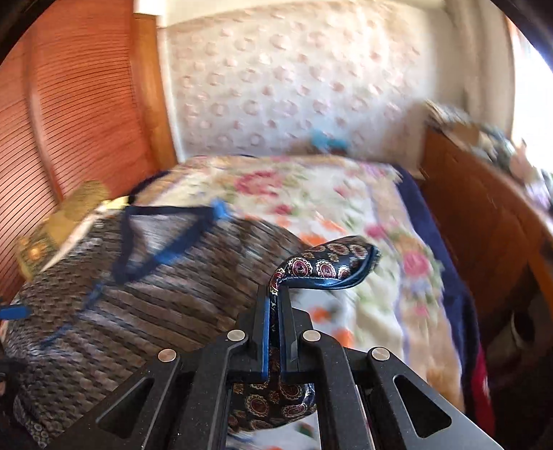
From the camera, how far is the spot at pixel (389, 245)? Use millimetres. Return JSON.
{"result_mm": 726}

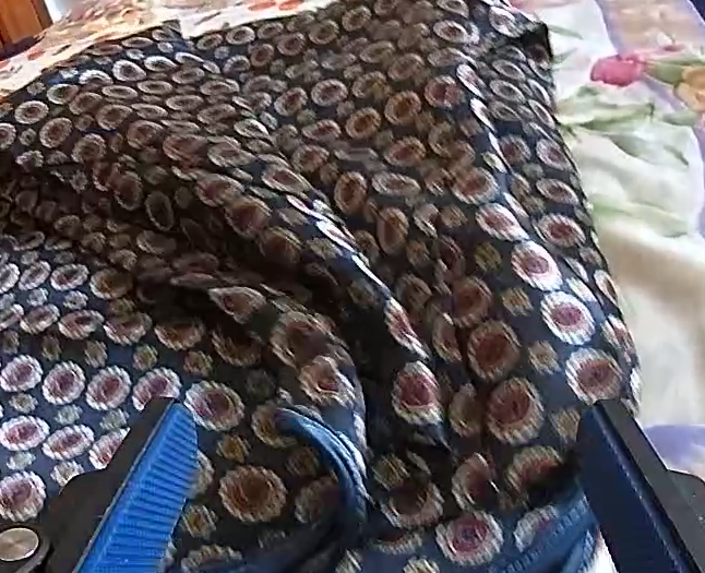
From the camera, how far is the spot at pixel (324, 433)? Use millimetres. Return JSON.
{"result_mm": 169}

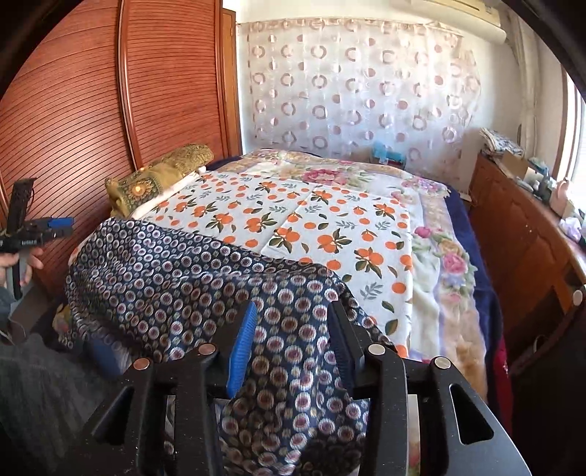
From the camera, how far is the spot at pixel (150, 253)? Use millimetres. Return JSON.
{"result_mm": 358}

